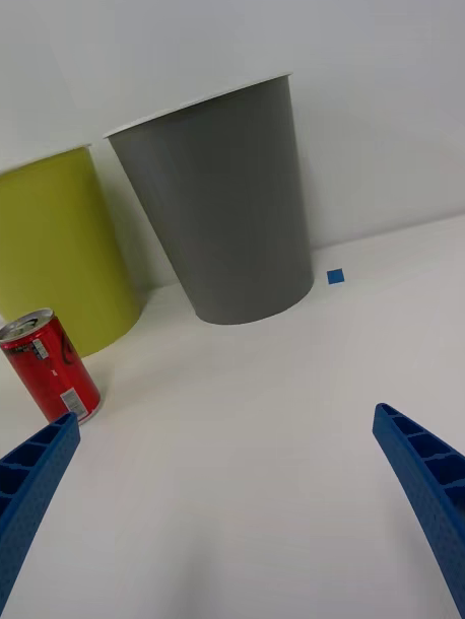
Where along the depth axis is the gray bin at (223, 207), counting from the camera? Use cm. 38.4 centimeters
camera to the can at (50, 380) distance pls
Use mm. 342 millimeters
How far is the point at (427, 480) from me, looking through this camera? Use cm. 11.5 centimeters
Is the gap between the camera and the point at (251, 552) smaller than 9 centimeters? no
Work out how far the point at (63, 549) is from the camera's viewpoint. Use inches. 10.1 inches
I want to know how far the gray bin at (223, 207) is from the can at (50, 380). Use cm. 22.3 centimeters
